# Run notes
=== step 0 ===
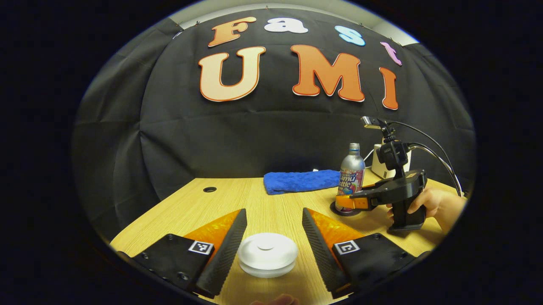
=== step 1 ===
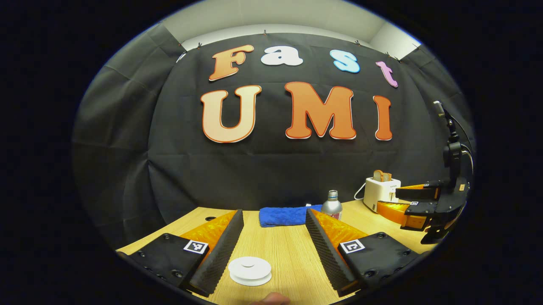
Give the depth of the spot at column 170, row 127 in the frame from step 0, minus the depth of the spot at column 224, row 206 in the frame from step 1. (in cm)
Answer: -14.1
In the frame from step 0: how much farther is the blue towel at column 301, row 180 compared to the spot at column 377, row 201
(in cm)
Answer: 33.8
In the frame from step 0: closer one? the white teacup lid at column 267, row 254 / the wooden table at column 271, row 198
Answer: white teacup lid
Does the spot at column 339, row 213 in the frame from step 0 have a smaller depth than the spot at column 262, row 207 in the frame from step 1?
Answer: yes
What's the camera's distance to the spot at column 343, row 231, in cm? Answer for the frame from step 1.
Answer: 8.5
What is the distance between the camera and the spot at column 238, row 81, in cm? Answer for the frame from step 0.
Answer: 49.6
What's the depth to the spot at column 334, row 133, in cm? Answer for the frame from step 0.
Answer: 56.2
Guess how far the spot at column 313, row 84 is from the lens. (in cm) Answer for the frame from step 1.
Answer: 55.9
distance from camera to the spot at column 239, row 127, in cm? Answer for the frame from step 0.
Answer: 56.4
